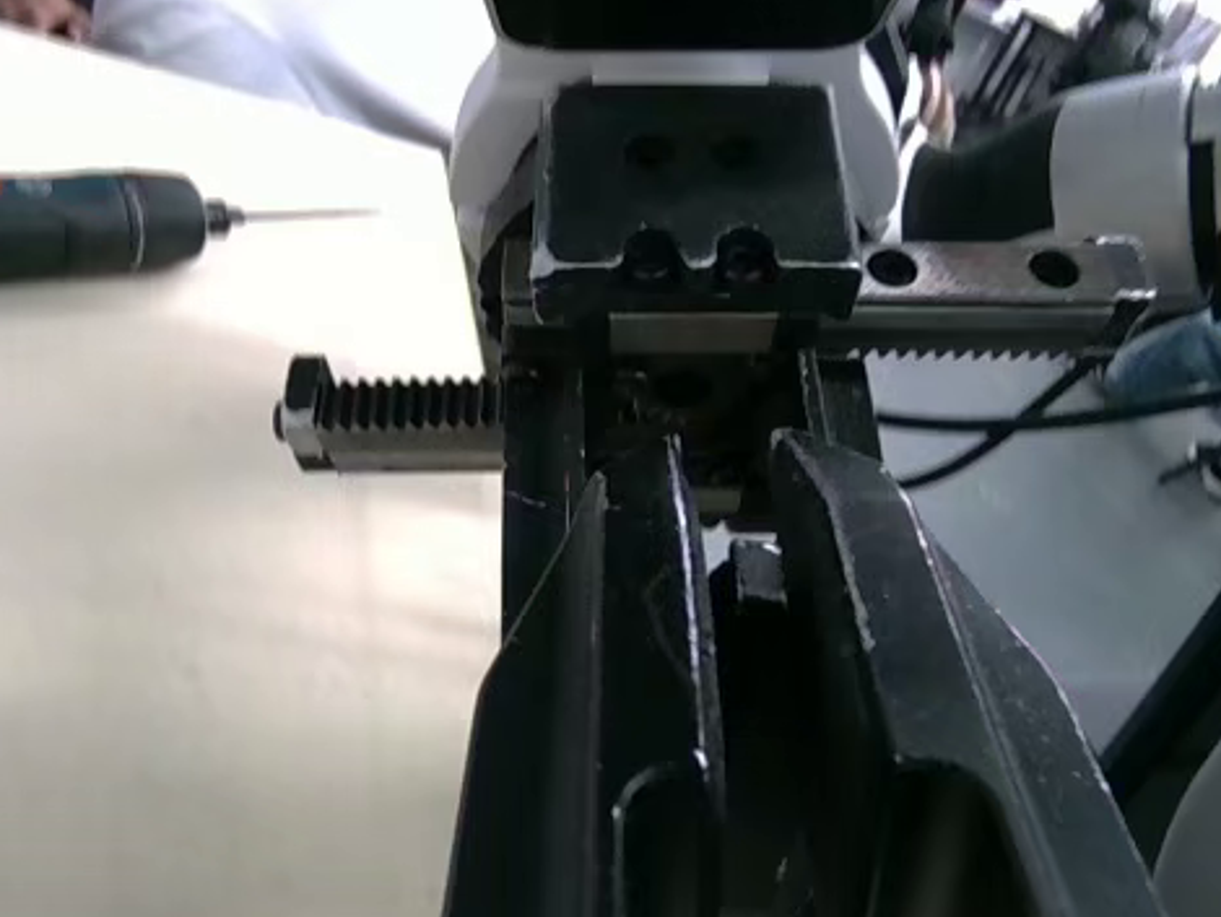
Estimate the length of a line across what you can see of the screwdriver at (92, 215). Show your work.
True size ≈ 3.7 cm
Edge pixels: (91, 175), (95, 273)
Size in pixels = √((95 − 91)² + (273 − 175)²) = 98 px
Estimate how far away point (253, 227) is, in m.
0.476
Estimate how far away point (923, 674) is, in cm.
6.2
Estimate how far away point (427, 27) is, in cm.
78.9
